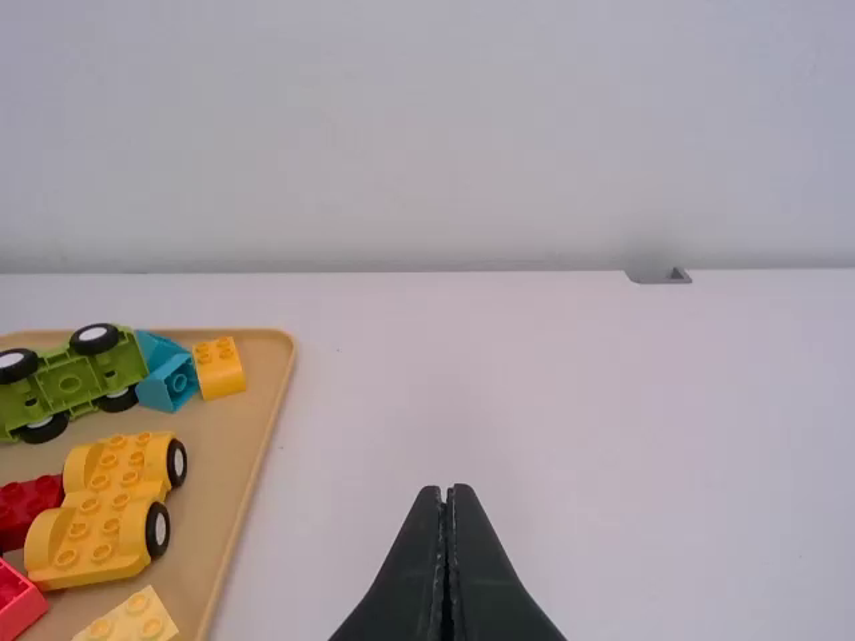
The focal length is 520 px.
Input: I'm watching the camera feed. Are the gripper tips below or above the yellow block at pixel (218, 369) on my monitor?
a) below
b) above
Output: a
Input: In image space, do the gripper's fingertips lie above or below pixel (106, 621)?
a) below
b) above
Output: b
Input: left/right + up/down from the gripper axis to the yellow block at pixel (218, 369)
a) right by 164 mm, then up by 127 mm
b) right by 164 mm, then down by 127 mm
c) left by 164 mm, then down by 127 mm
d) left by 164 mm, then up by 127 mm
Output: c
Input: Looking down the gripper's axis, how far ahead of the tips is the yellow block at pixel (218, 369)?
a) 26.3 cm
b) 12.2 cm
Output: a
